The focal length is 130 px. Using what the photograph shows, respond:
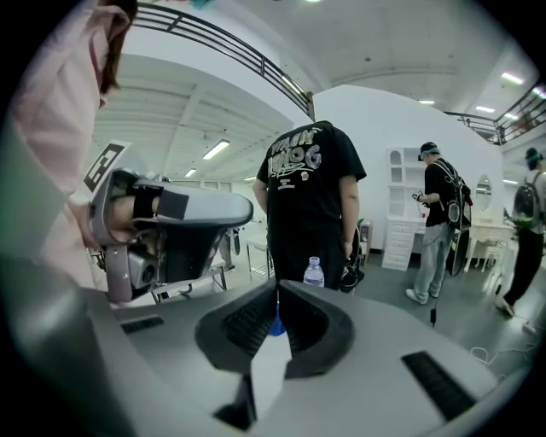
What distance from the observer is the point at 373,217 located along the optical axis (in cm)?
200.8

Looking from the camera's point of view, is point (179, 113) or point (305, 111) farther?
point (305, 111)

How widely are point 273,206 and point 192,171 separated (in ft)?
16.285

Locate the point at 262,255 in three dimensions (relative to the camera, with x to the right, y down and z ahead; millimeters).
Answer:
(-354, 841, 2703)

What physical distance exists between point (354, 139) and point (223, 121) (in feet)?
8.118

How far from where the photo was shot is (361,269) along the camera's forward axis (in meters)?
1.656

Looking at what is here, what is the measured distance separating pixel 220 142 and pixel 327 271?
271.9 centimetres

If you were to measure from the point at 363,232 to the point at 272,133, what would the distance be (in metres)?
2.728

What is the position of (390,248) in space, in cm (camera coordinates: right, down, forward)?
(163.0, 46.6, 149.6)

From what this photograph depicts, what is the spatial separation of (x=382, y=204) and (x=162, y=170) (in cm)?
618.8

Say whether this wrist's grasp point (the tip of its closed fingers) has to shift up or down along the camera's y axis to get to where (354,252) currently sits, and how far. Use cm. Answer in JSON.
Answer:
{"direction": "down", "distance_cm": 21.8}

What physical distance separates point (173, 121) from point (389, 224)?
3840 mm

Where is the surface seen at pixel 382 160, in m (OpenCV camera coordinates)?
(1.800, -0.973, 1.758)

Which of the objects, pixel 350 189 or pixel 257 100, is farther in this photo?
pixel 257 100

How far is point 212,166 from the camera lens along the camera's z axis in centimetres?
437.1

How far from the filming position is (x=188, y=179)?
16.639ft

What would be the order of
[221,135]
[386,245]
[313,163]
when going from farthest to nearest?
[221,135] → [386,245] → [313,163]

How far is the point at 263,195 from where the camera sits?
0.752 metres

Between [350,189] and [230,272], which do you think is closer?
[350,189]

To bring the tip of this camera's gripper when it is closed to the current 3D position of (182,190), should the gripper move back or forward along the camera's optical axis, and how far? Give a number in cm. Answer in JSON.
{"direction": "back", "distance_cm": 2.2}

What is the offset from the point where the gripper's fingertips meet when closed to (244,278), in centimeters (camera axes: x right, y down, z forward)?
(-56.1, 97.2, 186.2)

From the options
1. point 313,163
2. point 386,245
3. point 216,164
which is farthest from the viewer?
point 216,164

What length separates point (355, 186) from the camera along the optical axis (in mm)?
470

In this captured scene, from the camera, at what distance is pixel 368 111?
1695 mm

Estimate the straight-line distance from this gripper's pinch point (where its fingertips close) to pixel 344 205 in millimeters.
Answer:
485

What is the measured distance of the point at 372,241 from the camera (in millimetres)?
2053

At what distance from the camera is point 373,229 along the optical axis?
2.031m
